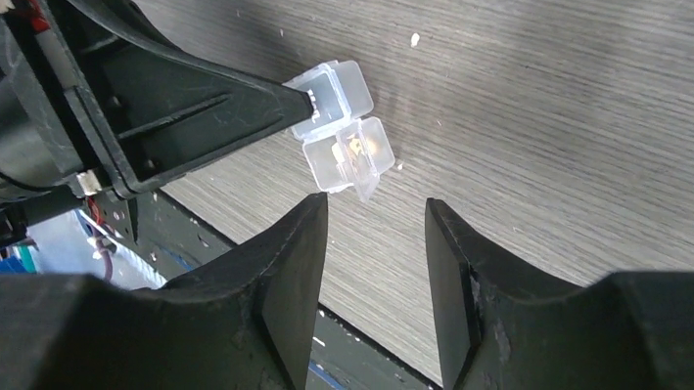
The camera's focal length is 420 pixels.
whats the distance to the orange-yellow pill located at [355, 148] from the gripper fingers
approx 2.1 in
